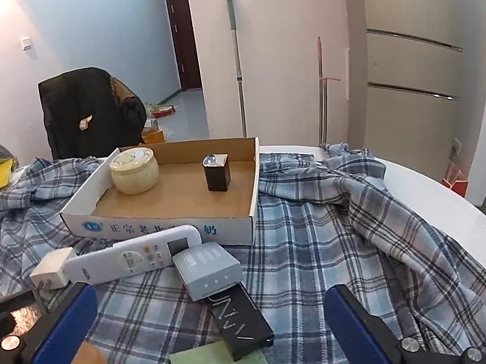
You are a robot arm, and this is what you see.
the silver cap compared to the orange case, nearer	The orange case
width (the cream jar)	7.2 centimeters
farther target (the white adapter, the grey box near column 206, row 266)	The white adapter
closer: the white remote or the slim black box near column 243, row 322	The slim black box
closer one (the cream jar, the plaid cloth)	The plaid cloth
